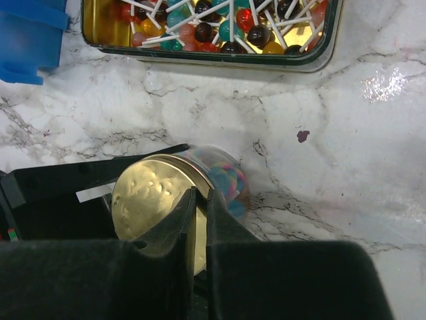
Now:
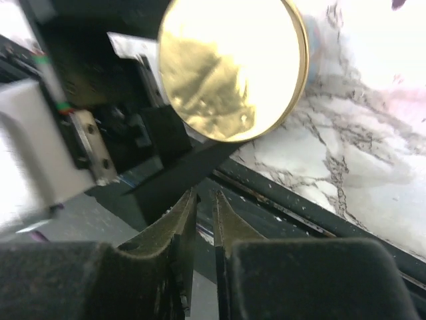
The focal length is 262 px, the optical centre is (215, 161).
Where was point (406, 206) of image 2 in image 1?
hidden
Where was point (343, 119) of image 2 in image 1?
[287, 226]
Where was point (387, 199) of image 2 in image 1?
hidden
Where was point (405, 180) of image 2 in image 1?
hidden
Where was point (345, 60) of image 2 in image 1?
[276, 179]
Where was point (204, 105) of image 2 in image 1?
hidden
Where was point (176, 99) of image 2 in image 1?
moved
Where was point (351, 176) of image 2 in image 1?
hidden
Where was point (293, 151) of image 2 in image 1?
hidden
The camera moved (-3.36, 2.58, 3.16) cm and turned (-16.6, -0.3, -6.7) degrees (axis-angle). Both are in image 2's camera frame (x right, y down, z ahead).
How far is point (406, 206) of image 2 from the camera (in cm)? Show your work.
Same point in image 1: hidden, so can't triangulate
Depth by eye ≈ 17.7 cm
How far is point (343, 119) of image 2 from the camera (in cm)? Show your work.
Same point in image 1: (287, 226)
Lens distortion: small
With the camera's turn undone = (287, 226) rotated by (16.6, 0.3, 6.7) degrees = (283, 157)
Disparity in x = 283 − 343 = -60 px
Pixels from centre = 283 − 215 = 68 px
Depth = (focal length × move right − pixels from centre × move ahead) / disparity = (262 × (-3.36) − 68 × 3.16) / (-60) = (-880.32 − 214.88) / (-60) = -1095.2 / (-60) = 18.3 cm
